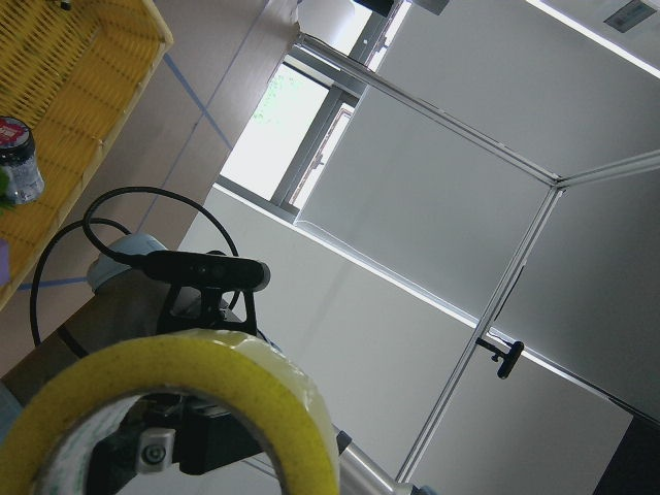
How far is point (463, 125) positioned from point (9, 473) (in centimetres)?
146.1

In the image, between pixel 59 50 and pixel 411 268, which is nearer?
pixel 59 50

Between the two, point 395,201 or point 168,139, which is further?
point 395,201

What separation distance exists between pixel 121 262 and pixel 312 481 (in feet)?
0.857

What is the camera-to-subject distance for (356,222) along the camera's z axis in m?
2.718

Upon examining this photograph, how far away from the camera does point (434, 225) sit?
272.3cm

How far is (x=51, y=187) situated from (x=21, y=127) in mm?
98

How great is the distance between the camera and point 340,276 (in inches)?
102.91

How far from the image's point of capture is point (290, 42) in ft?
4.574

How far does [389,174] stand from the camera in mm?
2718

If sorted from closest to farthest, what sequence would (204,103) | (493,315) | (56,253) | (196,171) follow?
(56,253) < (204,103) < (196,171) < (493,315)

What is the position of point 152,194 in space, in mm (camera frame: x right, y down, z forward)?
(-365, -113, 982)

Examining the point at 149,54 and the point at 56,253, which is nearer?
the point at 149,54

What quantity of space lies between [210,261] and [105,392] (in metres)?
0.182

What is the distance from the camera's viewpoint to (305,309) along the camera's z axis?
8.566 feet

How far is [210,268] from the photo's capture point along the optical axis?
34.8 centimetres

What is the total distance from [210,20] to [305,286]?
6.206 feet

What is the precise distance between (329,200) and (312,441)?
2.566m

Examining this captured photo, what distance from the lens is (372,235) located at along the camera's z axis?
8.922 ft

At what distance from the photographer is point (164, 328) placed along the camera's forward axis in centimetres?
36.1

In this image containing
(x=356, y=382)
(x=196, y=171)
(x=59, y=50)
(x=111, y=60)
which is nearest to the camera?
(x=59, y=50)

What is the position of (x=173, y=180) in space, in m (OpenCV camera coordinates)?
(-0.349, -0.153, 1.069)

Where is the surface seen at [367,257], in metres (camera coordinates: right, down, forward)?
(0.213, 0.044, 2.719)
